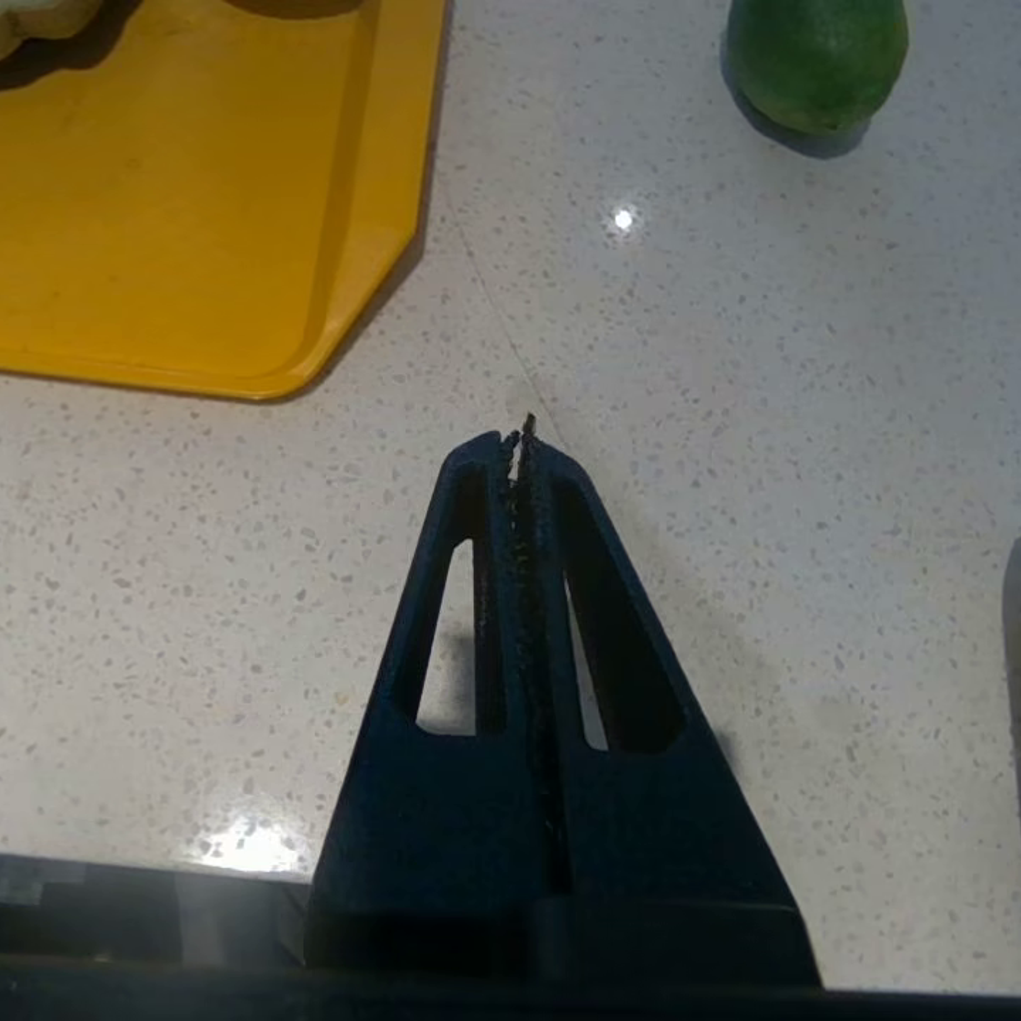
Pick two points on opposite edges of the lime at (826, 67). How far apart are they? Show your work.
True span ≈ 6.3 cm
Opposite edges: (731, 67), (901, 67)
Apparent span = 901 − 731 = 170 px
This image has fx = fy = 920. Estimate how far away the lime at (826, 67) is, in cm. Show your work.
Depth = focal length × true span ÷ apparent span = 920 × 6.3 ÷ 170 = 34.1 cm
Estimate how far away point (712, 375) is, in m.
0.359
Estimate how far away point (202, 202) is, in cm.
37.1
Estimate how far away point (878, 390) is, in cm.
36.2
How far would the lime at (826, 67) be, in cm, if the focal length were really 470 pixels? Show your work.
Depth = focal length × true span ÷ apparent span = 470 × 6.3 ÷ 170 = 17.4 cm
